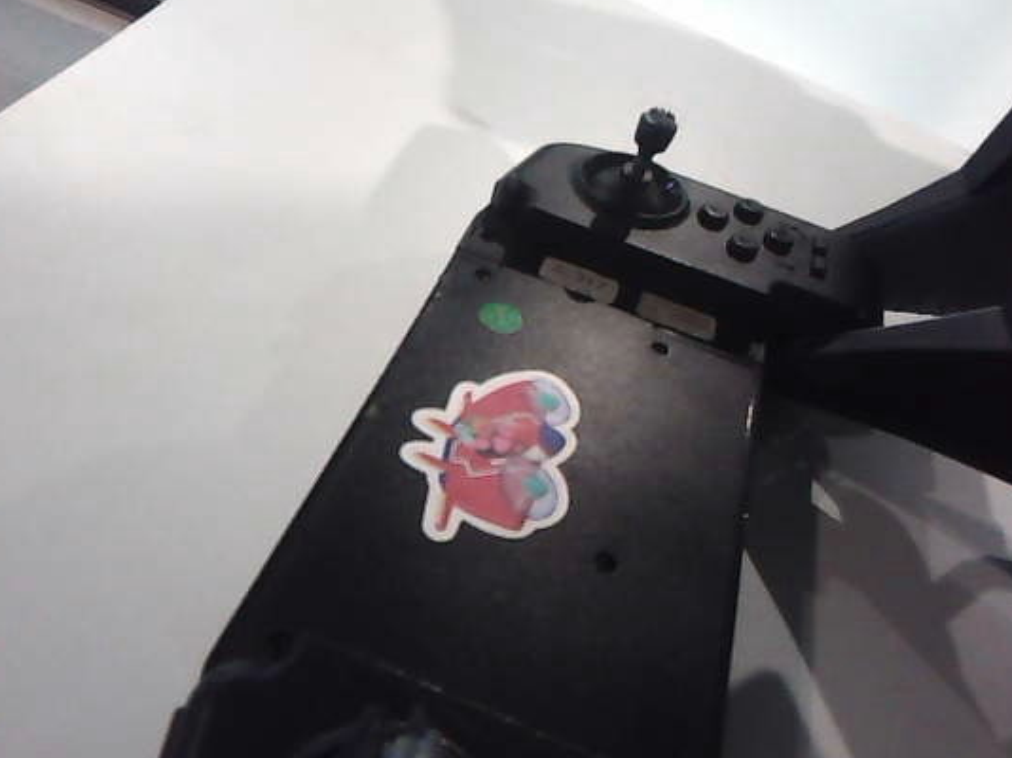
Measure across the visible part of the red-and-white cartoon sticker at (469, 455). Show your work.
Actual size ≈ 3.5 cm
Opposite edges: (400, 458), (573, 453)
Size in pixels = √((573 - 400)² + (458 - 453)²) = 173 px
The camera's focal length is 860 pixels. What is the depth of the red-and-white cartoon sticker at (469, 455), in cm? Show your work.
Depth = focal length · actual size / size in pixels = 860 · 3.5 / 173 = 17.4 cm
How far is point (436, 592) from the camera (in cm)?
14.4
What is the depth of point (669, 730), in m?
0.137
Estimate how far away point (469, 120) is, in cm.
30.2
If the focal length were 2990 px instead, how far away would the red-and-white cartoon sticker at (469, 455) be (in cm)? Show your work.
Depth = focal length · actual size / size in pixels = 2990 · 3.5 / 173 = 60.5 cm
